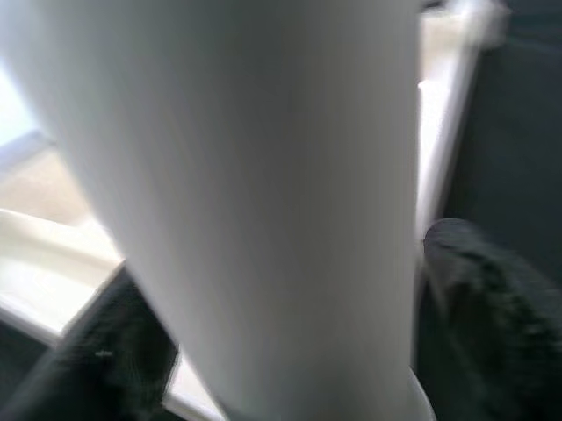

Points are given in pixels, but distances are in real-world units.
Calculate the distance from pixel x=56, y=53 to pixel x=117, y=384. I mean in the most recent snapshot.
2.1 in.

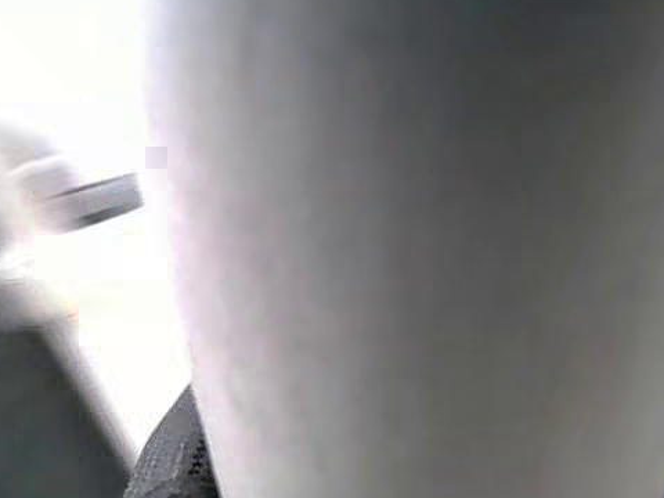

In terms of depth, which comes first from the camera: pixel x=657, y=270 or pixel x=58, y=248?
Pixel x=657, y=270.

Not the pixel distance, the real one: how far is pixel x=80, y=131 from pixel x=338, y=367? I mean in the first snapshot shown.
2.1 in.

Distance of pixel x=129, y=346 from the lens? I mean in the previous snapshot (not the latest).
2.5 in.

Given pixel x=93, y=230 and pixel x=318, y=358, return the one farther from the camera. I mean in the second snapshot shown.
Pixel x=93, y=230.

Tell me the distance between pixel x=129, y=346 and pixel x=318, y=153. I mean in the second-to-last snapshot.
1.9 in.

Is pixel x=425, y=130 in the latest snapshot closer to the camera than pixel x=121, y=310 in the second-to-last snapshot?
Yep.

